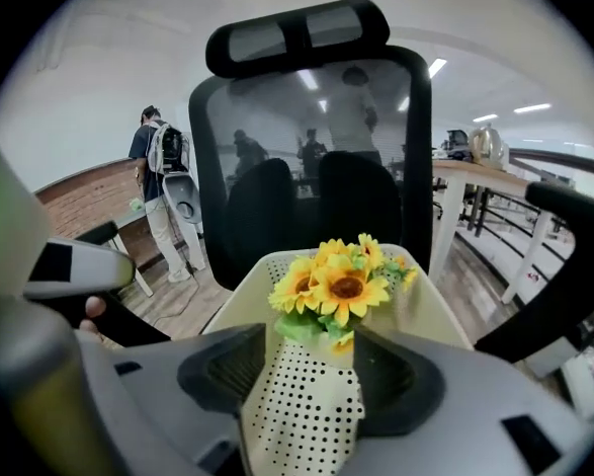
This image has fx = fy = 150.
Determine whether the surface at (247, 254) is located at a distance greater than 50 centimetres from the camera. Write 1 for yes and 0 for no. 0
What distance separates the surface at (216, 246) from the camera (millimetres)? The surface at (216, 246) lies at roughly 321 millimetres from the camera.
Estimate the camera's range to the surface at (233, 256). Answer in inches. Relative to the camera, the surface at (233, 256) sits at a depth of 12.7 inches.
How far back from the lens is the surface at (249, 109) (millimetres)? In camera coordinates, the surface at (249, 109) has a depth of 259 millimetres.
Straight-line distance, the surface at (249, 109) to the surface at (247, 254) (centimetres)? The Euclidean distance from the surface at (249, 109) to the surface at (247, 254) measures 29.9 centimetres.
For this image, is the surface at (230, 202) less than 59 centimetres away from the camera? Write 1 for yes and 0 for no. 1
